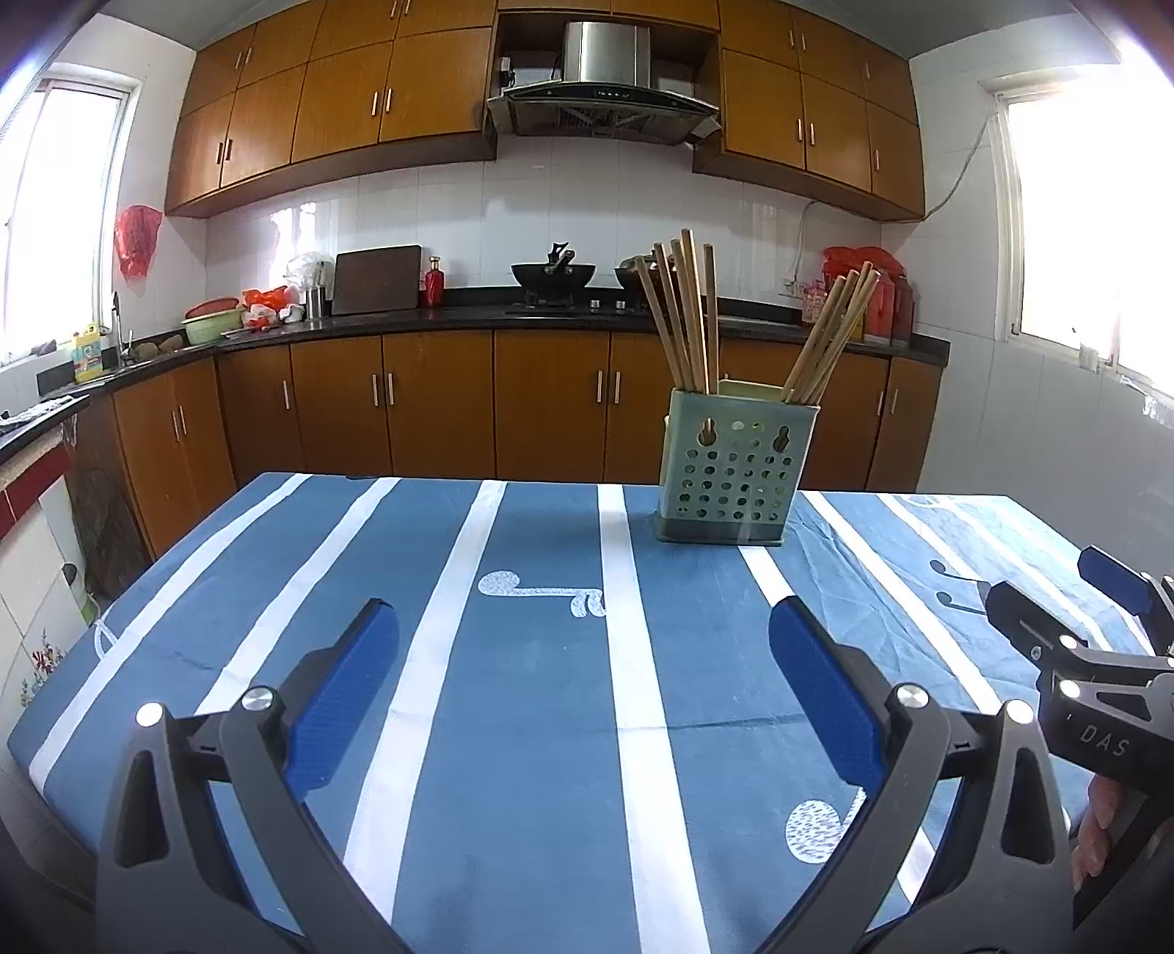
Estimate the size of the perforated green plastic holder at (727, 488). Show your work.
Real span ≈ 15.6 cm
Opposite edges: (725, 543), (747, 382)
Apparent span = √((747 − 725)² + (543 − 382)²) = 162 px
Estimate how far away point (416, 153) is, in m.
1.417
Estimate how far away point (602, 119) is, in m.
1.401
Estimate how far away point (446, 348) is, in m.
1.403
